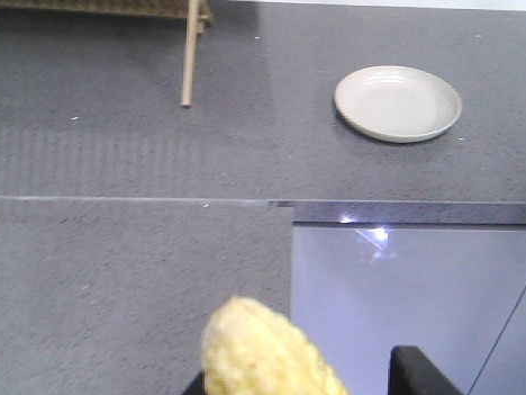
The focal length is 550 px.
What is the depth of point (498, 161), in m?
0.848
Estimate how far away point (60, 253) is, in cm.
67.1
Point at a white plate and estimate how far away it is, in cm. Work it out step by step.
Position in the image: (396, 104)
Opposite edges: (334, 93), (460, 114)
Size in pixels = sqrt((460 - 334)**2 + (114 - 93)**2) = 128 px
Real size ~ 20.2 cm
Distance from the camera = focal length * real size / size in pixels = 550 * 20.2 / 128 = 86.8 cm
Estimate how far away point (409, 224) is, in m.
0.812
